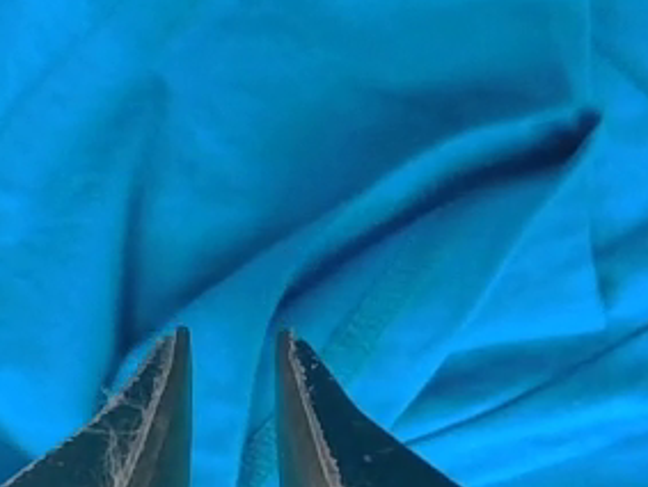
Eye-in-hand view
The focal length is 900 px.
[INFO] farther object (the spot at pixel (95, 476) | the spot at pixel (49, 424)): the spot at pixel (49, 424)
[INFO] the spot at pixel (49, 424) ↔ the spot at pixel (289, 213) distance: 0.07 m
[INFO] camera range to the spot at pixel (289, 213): 0.19 m
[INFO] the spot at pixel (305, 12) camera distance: 0.18 m
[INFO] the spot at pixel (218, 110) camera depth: 0.18 m
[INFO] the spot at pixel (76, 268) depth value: 0.18 m
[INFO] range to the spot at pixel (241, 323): 0.19 m
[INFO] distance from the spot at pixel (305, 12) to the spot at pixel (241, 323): 0.07 m
